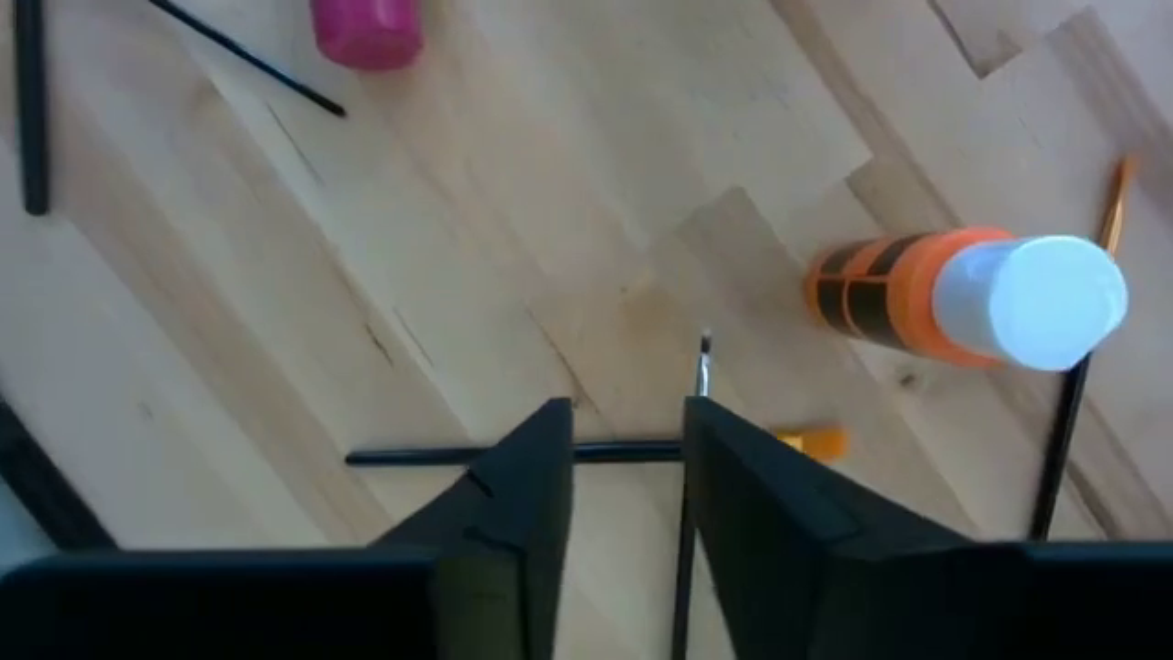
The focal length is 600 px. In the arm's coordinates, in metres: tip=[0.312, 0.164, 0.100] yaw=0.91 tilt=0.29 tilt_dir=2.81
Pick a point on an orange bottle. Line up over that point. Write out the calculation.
Orange bottle: at (917, 301)
Spot straight below the gripper: (641, 348)
Error right in the picture ≈ 0.065 m
Error up in the picture ≈ 0.022 m
Picture right, in the arm's axes = (cos(yaw), sin(yaw)) = (cos(0.91), sin(0.91)) = (0.614, 0.790)
Picture up, in the arm's axes = (-sin(yaw), cos(yaw)) = (-0.790, 0.614)
Move = error right × picture right + error up × picture up = 0.065 × (0.614, 0.790) + 0.022 × (-0.790, 0.614) = (0.023, 0.065) m
Target = tip + move = (0.312, 0.164) + (0.023, 0.065) = (0.335, 0.229) m
Length of the move = √(0.023² + 0.065²) = 0.069 m
Lined up before the move (within 0.02 m)? 0.069 ≥ 0.02, so no
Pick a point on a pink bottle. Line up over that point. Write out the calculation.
Pink bottle: at (367, 28)
Spot straight below the gripper: (641, 348)
Error right in the picture ≈ -0.086 m
Error up in the picture ≈ 0.103 m
Picture right, in the arm's axes = (cos(yaw), sin(yaw)) = (cos(0.91), sin(0.91)) = (0.614, 0.790)
Picture up, in the arm's axes = (-sin(yaw), cos(yaw)) = (-0.790, 0.614)
Move = error right × picture right + error up × picture up = -0.086 × (0.614, 0.790) + 0.103 × (-0.790, 0.614) = (-0.134, -0.005) m
Target = tip + move = (0.312, 0.164) + (-0.134, -0.005) = (0.178, 0.159) m
Length of the move = √((-0.134)² + (-0.005)²) = 0.134 m
Lined up before the move (within 0.02 m)? 0.134 ≥ 0.02, so no
